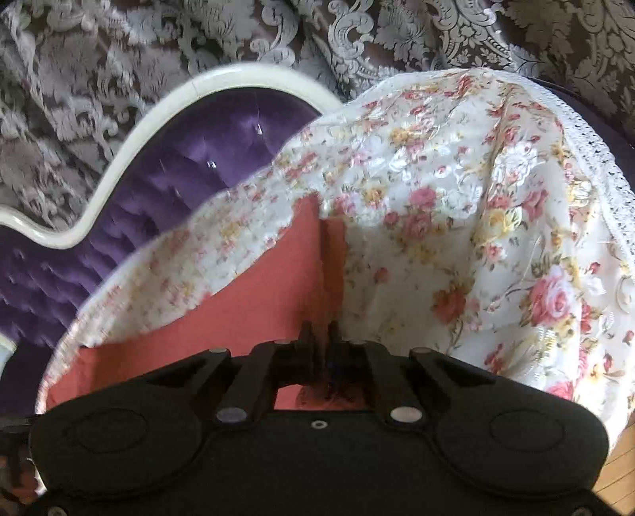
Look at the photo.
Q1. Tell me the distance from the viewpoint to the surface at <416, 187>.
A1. Roughly 25.8 centimetres from the viewpoint.

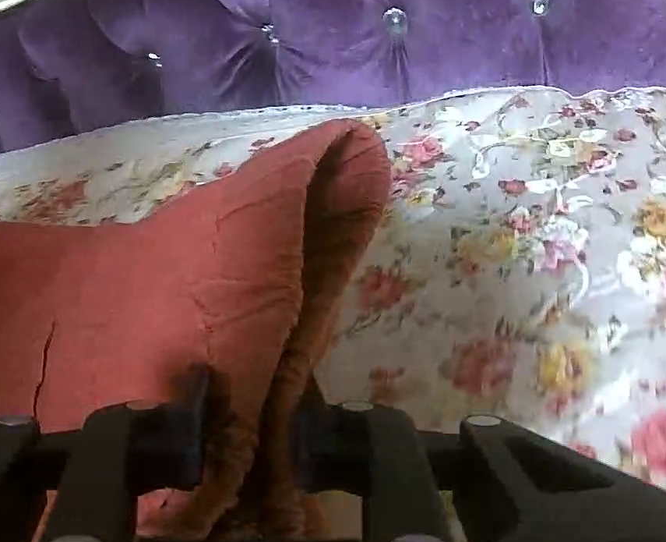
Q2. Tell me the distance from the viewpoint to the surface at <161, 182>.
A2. Roughly 36.8 centimetres from the viewpoint.

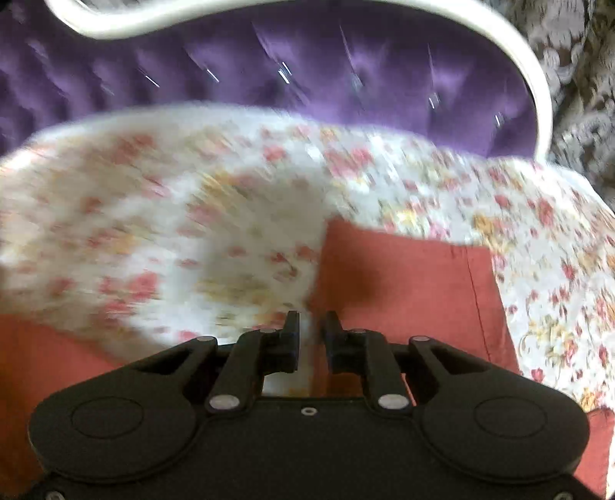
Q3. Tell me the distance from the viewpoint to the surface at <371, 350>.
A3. Roughly 8.1 centimetres from the viewpoint.

